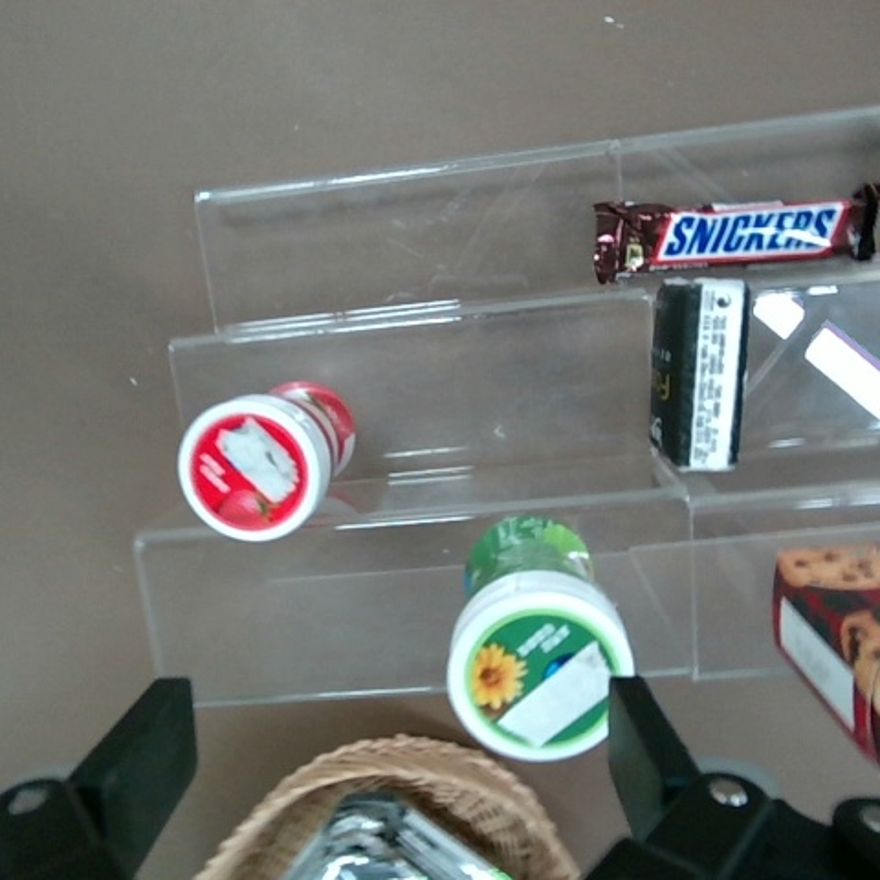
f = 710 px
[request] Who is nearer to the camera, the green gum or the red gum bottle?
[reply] The green gum
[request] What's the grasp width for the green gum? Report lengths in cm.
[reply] 5.3 cm
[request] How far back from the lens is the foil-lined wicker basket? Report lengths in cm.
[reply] 40.3 cm
